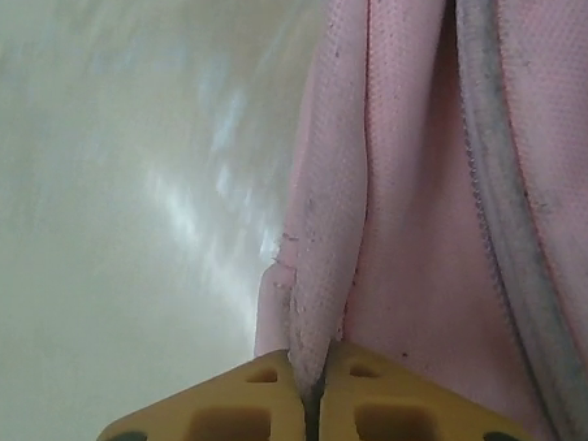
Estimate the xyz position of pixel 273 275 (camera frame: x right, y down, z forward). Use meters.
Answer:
(-0.005, 0.013, 0.125)

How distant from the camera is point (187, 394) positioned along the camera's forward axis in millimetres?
75

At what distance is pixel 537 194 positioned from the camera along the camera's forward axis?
0.091 metres

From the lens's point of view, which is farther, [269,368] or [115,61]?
[115,61]

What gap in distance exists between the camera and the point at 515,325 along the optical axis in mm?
99

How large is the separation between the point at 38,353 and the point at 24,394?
1.4 centimetres

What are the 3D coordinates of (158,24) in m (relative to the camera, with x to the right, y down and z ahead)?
(-0.034, -0.049, 0.125)

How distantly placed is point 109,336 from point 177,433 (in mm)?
86

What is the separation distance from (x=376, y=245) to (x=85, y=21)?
0.308 feet

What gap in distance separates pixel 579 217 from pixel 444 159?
2.7 centimetres

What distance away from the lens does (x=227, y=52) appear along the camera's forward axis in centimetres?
12.2

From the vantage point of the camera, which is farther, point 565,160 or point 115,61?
point 115,61

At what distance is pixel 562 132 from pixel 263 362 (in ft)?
0.219

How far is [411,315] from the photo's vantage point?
10.3 cm

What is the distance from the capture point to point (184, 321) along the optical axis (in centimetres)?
13.8

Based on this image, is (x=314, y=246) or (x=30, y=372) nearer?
(x=314, y=246)

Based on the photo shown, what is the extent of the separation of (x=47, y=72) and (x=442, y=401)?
124 mm

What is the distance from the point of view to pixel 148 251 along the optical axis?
0.448 ft

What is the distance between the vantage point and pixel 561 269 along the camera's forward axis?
91 millimetres

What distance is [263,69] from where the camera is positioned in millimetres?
121

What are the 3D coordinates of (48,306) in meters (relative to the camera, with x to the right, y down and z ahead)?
(-0.069, 0.024, 0.146)
